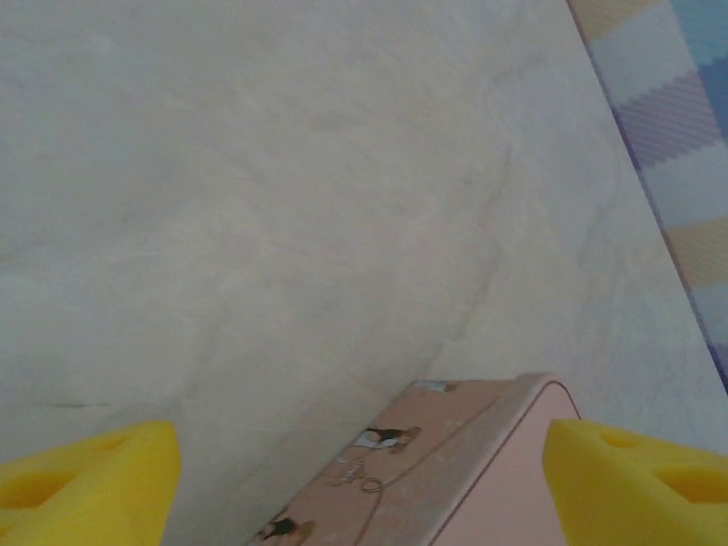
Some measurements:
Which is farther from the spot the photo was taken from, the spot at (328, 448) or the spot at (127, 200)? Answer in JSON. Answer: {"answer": "spot at (328, 448)"}
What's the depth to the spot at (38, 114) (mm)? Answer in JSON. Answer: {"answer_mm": 174}
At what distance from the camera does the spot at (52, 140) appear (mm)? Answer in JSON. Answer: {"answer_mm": 175}
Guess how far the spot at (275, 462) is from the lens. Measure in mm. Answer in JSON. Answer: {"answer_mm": 203}
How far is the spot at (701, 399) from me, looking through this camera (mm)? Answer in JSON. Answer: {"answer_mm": 514}
